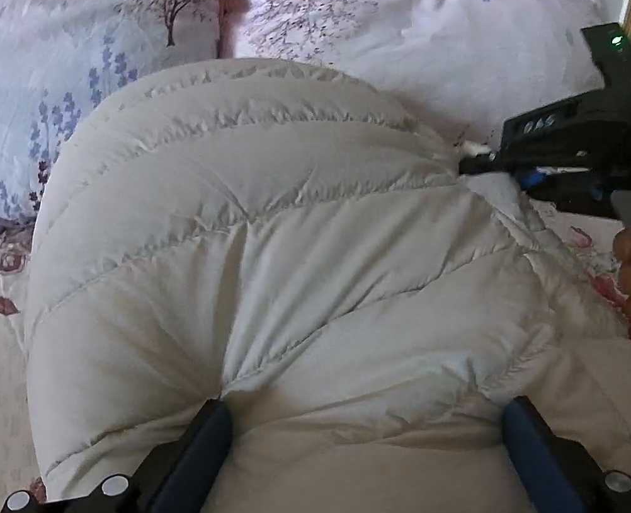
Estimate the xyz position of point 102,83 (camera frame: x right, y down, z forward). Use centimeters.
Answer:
(-17.1, -13.9, 25.2)

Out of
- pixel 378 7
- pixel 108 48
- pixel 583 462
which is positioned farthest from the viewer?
pixel 378 7

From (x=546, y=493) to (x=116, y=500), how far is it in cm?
9.4

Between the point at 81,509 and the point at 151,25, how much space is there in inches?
12.48

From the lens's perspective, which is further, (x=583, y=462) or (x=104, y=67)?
(x=104, y=67)

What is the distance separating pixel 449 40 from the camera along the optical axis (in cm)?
32.1

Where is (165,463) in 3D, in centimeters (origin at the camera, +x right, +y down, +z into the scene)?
(-3.7, 4.6, 7.6)

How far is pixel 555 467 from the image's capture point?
6.2 centimetres

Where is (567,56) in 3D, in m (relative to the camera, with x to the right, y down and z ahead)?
(0.289, -0.255, 0.352)

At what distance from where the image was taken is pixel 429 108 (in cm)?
34.3

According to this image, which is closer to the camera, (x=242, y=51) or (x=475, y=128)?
(x=242, y=51)

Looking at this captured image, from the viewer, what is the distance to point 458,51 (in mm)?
326

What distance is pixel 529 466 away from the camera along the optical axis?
74mm

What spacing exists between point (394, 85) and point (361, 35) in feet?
0.184

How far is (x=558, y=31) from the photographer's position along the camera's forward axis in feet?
1.110

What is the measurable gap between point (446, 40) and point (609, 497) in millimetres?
382

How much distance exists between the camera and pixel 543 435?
0.074 metres

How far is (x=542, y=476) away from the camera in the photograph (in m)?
0.067

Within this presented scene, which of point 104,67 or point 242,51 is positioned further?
point 242,51

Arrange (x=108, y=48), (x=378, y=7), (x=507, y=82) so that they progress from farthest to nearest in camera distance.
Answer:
(x=507, y=82) → (x=378, y=7) → (x=108, y=48)

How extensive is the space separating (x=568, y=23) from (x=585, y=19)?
6.2 centimetres

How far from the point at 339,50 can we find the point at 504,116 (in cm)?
19.4

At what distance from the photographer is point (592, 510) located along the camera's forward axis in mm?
48
